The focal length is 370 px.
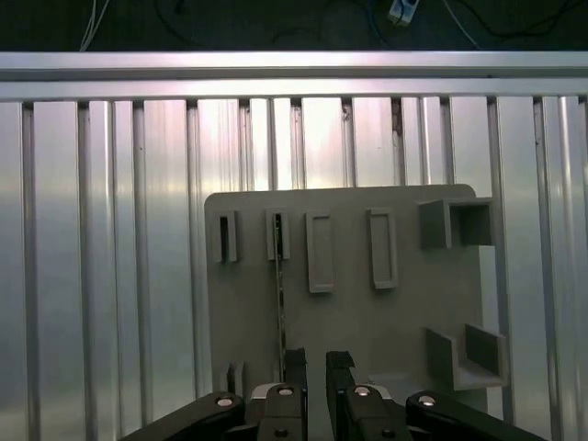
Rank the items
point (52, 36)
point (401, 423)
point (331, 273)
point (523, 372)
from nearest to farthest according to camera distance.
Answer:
point (401, 423) < point (331, 273) < point (523, 372) < point (52, 36)

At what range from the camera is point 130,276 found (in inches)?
10.50

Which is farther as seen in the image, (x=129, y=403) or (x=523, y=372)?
(x=523, y=372)

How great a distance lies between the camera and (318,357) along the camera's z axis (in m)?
0.265

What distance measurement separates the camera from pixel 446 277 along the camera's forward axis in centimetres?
27.6

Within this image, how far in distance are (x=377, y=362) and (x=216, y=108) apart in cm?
22.6

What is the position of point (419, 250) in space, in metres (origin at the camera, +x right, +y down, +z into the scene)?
(0.096, 0.019, 0.275)

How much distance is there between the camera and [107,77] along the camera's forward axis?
0.898 ft

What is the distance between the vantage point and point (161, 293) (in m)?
0.269

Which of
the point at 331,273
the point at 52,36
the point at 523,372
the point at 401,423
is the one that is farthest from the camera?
the point at 52,36

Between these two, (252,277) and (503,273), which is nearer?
(252,277)

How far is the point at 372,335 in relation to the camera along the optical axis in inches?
10.64

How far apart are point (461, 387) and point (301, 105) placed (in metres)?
0.230

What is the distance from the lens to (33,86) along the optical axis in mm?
266

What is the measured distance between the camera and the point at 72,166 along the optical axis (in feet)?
0.876

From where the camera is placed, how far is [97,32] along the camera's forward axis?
3.512ft

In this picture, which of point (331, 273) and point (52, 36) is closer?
point (331, 273)

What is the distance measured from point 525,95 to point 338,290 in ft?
0.727

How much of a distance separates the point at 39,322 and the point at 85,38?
110.9cm

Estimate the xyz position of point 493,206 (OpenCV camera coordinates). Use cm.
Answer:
(13.5, -1.3, 24.2)

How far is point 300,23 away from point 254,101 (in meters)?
0.988

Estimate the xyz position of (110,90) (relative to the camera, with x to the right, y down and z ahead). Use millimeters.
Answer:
(-136, -102, 271)

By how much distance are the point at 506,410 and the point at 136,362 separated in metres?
0.288
